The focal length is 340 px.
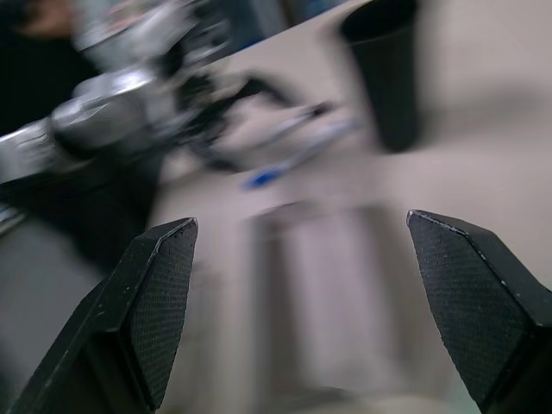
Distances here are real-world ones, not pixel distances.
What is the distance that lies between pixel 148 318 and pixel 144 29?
0.283 meters

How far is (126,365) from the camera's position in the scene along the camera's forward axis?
0.061m

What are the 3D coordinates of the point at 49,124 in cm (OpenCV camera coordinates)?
(-22.9, -8.5, 34.6)

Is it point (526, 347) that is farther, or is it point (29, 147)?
point (29, 147)

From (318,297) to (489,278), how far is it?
0.183 m

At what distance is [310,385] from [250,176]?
9.09 inches

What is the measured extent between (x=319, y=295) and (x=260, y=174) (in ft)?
0.560

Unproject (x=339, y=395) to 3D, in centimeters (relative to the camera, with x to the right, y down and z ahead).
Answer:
(3.8, 10.6, 19.0)

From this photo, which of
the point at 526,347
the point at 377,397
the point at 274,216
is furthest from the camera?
the point at 274,216

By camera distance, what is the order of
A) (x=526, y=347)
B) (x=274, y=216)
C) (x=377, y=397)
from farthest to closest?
(x=274, y=216), (x=377, y=397), (x=526, y=347)

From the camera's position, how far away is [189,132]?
0.338 meters

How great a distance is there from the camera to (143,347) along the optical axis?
64 millimetres

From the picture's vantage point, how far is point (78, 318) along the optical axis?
0.199 feet

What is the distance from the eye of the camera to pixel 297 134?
397mm

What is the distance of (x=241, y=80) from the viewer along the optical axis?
334 millimetres

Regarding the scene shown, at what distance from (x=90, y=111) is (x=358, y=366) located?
0.324m

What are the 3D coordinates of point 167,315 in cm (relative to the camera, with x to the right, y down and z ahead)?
(-2.3, 2.4, 7.6)

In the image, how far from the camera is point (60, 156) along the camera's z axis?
360 mm

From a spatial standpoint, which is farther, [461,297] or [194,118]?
[194,118]

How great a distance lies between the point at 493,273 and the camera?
64 millimetres

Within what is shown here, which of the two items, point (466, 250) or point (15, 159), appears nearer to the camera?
point (466, 250)

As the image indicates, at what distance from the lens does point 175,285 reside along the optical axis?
82 millimetres

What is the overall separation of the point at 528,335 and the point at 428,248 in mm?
35
